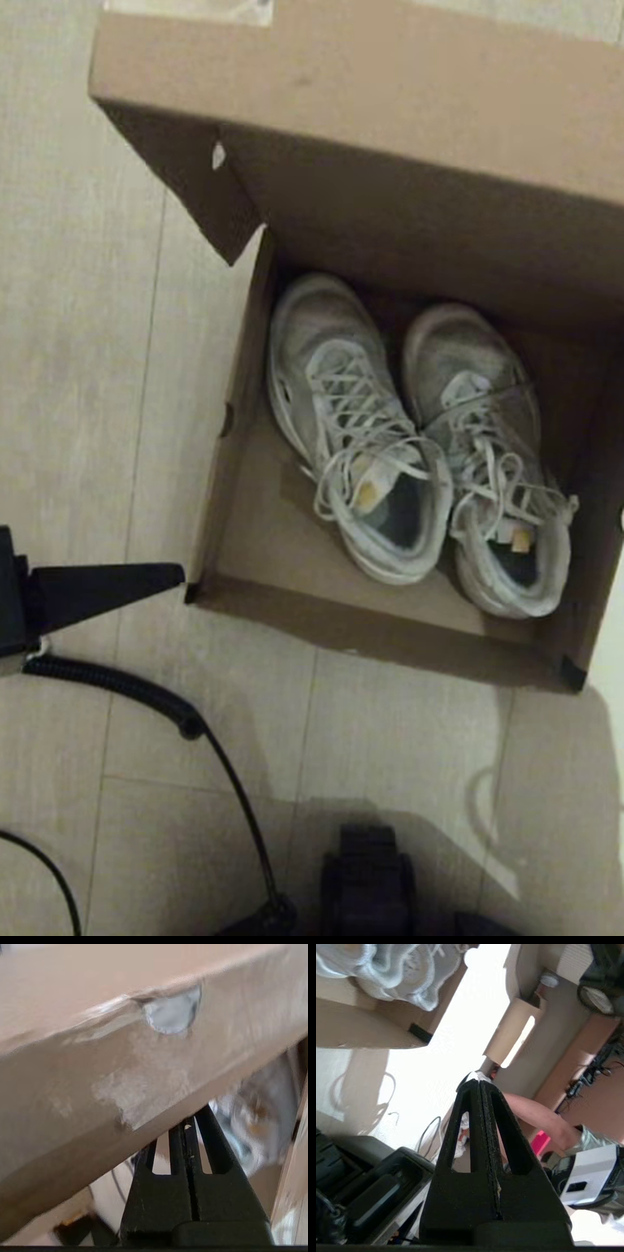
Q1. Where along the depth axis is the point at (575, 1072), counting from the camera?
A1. 51.1in

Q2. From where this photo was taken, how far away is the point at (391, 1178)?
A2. 15.4in

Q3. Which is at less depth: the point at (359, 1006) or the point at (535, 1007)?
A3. the point at (359, 1006)

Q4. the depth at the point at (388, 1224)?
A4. 13.7in

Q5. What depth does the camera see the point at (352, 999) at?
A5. 14.2in

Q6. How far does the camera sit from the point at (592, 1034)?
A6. 48.5in

